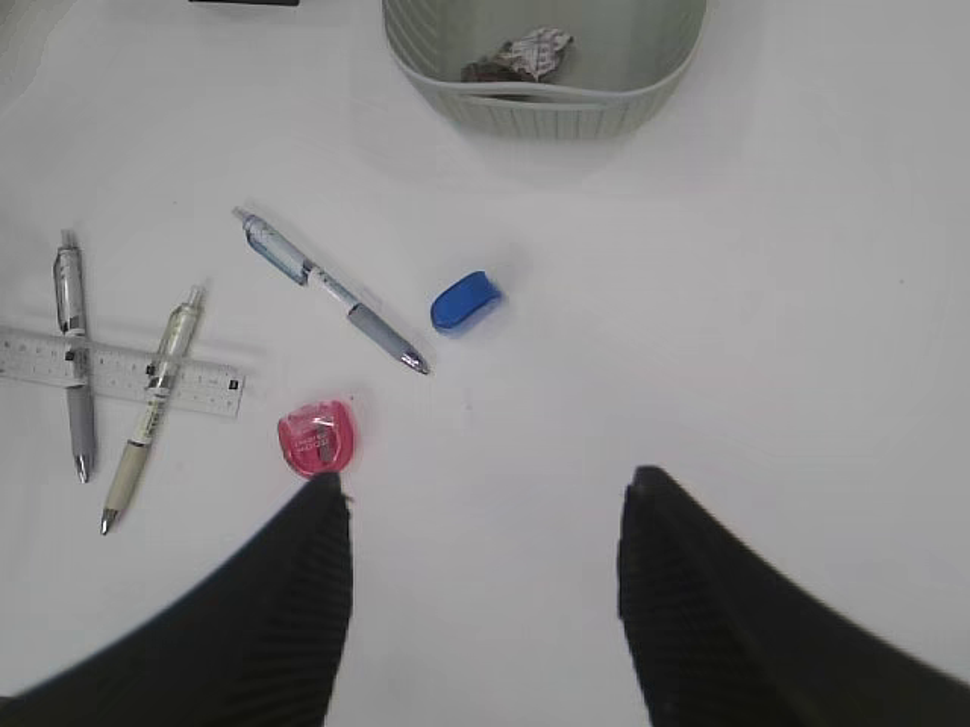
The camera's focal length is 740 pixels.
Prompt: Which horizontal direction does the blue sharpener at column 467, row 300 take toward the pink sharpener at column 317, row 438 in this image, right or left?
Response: left

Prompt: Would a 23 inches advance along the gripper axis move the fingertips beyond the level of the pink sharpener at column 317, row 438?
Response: Yes

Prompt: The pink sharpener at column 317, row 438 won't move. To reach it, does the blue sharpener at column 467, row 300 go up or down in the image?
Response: down

